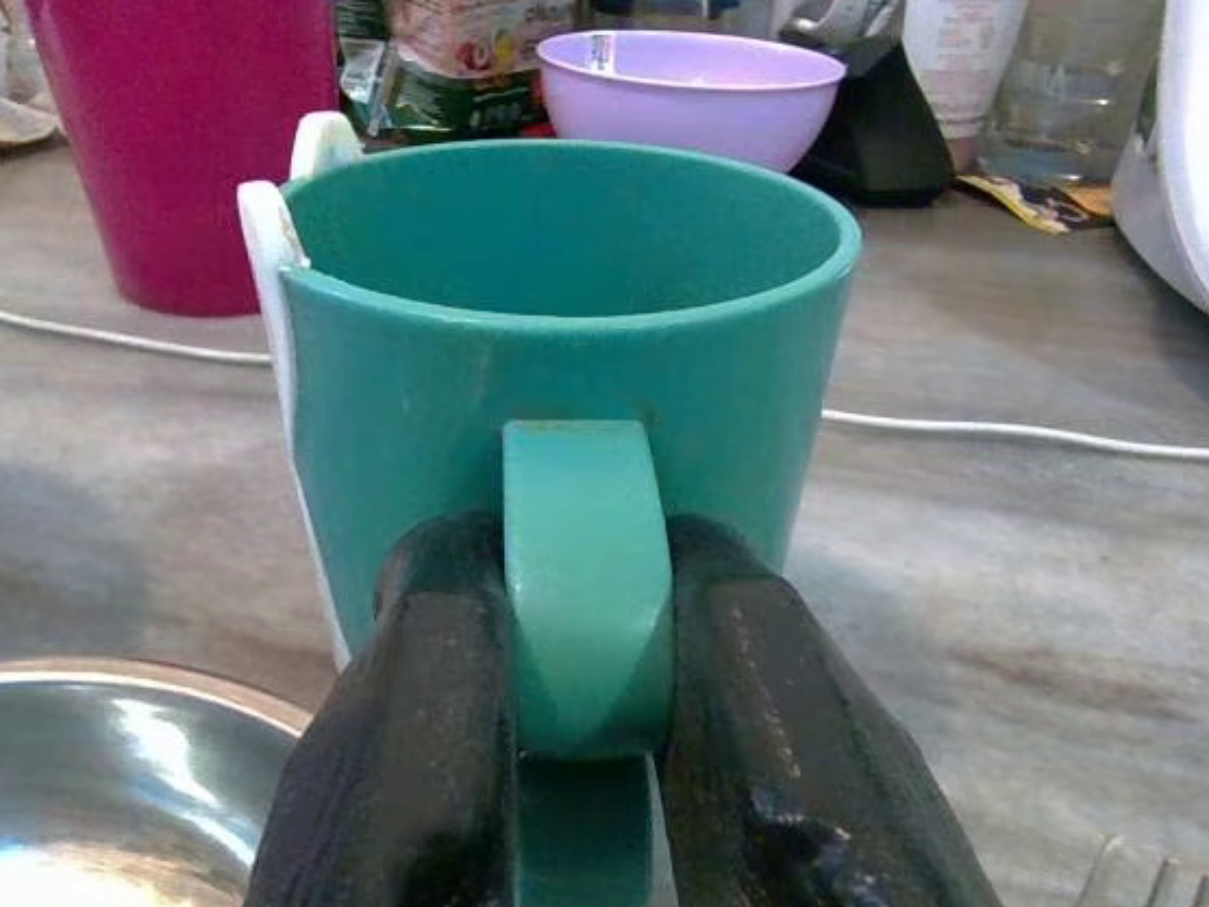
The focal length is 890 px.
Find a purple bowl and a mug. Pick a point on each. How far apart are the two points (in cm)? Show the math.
Purple bowl: at (659, 98), depth ≈ 35.8 cm
Mug: at (572, 338), depth ≈ 8.8 cm
Gap in the image plane ≈ 15.6 cm
Depth gap = 35.8 - 8.8 = 27.0 cm
Total distance = √(gap in the image plane² + depth gap²) = √(15.6² + 27.0²) = 31.2 cm
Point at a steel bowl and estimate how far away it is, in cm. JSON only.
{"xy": [66, 814], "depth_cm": 13.2}
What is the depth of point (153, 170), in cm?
28.6
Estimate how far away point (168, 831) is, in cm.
13.3
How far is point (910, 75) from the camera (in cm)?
41.1
